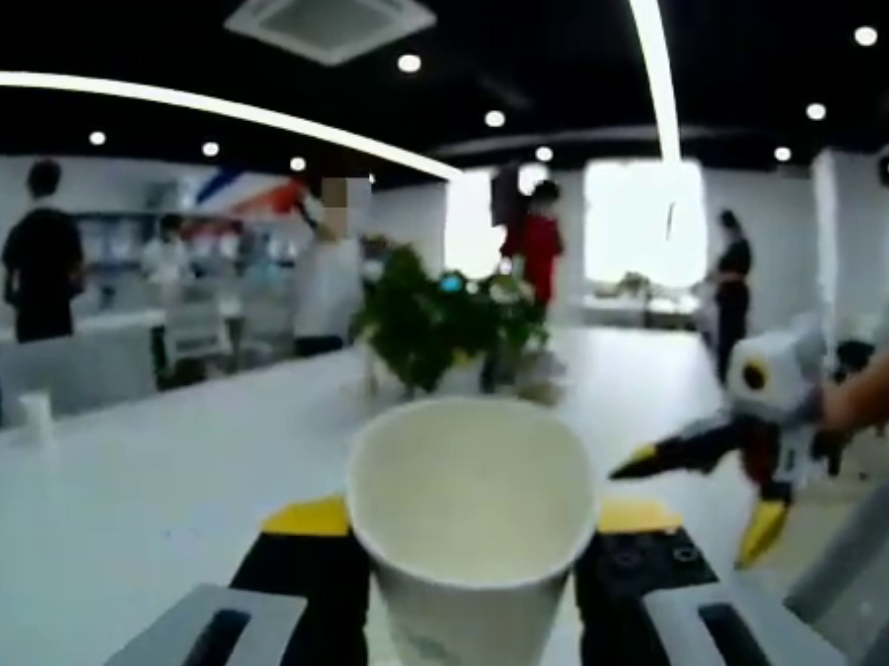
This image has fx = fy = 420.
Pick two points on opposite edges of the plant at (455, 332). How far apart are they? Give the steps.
Actual span: about 32.4 cm
Edge pixels: (362, 306), (520, 351)
Span in the image = sqrt((520 - 362)^2 + (351 - 306)^2) = 164 px
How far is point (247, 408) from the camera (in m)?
0.799
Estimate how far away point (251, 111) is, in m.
3.126
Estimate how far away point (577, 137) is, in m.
4.392
